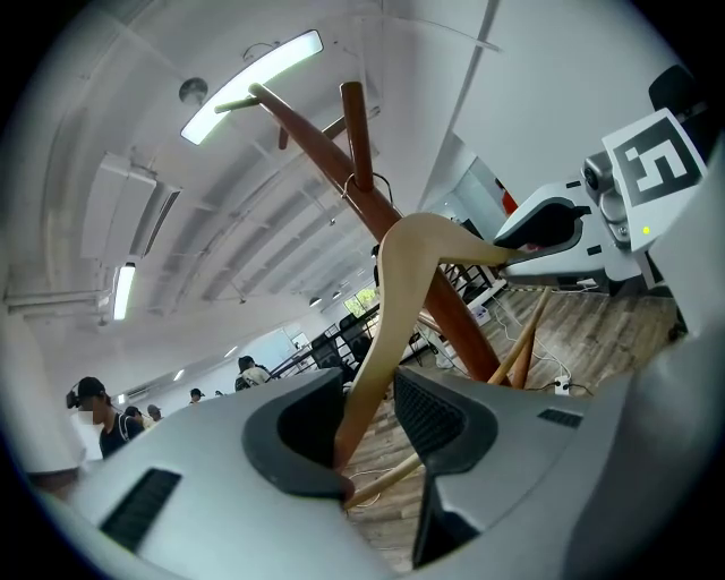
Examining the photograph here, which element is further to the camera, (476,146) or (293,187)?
(293,187)

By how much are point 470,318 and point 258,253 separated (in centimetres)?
401.3

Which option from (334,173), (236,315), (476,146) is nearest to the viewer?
(334,173)

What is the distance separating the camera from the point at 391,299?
0.358ft

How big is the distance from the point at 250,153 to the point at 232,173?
1.113ft

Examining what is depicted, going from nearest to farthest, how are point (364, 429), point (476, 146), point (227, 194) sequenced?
1. point (364, 429)
2. point (476, 146)
3. point (227, 194)

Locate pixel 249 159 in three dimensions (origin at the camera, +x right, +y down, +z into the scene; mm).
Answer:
(-1410, -1583, 1542)

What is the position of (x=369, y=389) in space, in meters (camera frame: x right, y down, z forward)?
(0.002, 0.062, 0.097)

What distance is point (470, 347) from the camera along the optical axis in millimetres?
148

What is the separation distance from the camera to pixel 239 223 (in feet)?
7.27

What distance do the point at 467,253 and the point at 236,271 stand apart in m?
4.28

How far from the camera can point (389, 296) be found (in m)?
0.11

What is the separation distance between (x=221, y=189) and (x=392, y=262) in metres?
2.69

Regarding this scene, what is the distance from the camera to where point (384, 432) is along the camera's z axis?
58.20 inches

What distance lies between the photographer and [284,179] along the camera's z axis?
2.12 meters

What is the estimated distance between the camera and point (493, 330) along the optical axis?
182.1 centimetres

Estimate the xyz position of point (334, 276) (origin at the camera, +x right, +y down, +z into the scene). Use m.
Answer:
(-0.924, -0.359, 5.015)

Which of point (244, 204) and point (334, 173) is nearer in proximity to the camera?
point (334, 173)

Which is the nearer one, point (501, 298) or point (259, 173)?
point (259, 173)

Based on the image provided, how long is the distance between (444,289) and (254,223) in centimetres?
338.3

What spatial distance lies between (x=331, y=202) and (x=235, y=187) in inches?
81.96

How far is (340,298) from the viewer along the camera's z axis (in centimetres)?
495.9

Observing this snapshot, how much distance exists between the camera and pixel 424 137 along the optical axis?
5.935 feet
